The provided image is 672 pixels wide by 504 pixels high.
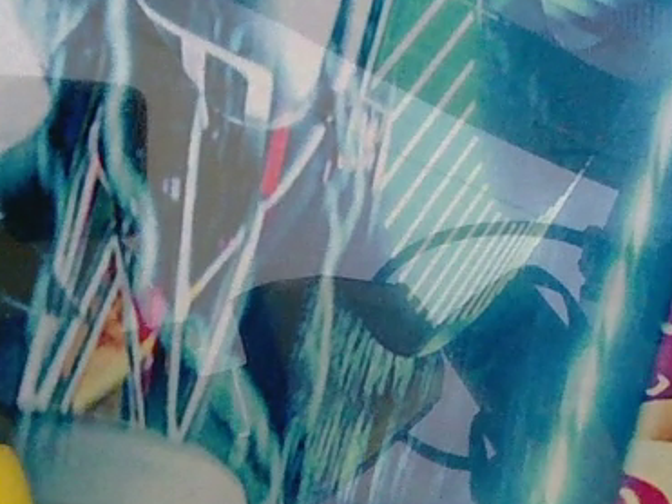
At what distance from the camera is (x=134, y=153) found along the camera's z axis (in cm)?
9.8

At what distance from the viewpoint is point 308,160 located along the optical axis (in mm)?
108

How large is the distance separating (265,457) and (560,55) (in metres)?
0.084

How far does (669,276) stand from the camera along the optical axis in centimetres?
13.8

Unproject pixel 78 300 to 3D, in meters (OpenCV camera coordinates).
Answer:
(-0.034, 0.006, 0.097)

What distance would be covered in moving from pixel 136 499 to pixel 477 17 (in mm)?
91

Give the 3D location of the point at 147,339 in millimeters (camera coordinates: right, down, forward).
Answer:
(-26, 12, 101)

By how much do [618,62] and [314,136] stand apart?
6.1cm

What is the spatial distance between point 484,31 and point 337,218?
0.041 m

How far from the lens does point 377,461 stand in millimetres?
118

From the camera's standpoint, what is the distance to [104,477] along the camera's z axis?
3.99 inches

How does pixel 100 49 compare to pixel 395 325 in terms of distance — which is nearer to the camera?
pixel 100 49

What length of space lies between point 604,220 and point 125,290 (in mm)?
85

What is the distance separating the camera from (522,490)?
13.0cm

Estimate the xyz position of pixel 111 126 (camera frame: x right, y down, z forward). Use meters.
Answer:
(-0.030, -0.017, 0.097)

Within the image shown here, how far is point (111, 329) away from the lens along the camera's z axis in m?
0.099

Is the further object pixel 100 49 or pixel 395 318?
pixel 395 318

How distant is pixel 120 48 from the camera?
9.6 centimetres

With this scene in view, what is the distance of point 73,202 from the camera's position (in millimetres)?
96
